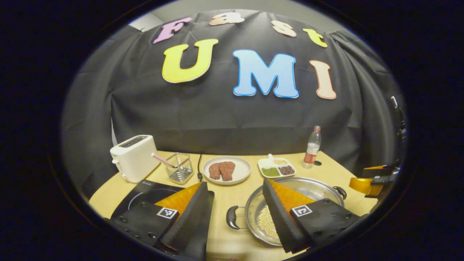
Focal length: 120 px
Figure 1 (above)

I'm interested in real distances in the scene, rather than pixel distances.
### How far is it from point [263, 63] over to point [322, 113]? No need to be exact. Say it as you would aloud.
five hundred seventeen millimetres

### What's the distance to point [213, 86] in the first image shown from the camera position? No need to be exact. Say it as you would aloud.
five hundred fifty-two millimetres

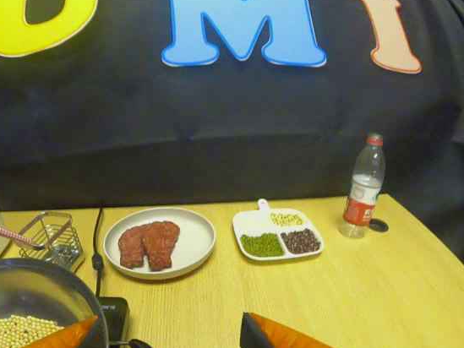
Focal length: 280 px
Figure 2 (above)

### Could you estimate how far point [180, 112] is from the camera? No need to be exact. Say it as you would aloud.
five hundred thirty-six millimetres

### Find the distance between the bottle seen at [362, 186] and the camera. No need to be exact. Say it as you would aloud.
four hundred sixty-five millimetres

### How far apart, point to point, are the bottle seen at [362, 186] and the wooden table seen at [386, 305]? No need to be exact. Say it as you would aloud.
two hundred thirty-six millimetres

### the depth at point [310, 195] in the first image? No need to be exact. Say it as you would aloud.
two hundred sixty-three millimetres

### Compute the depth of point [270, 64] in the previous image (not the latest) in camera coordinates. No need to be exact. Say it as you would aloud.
five hundred twenty-six millimetres

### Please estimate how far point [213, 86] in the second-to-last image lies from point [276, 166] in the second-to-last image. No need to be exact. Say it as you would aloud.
five hundred fifty-one millimetres

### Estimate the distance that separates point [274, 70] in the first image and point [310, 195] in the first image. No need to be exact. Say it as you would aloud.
six hundred eighty-six millimetres

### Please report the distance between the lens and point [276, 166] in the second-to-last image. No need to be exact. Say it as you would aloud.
five hundred ten millimetres

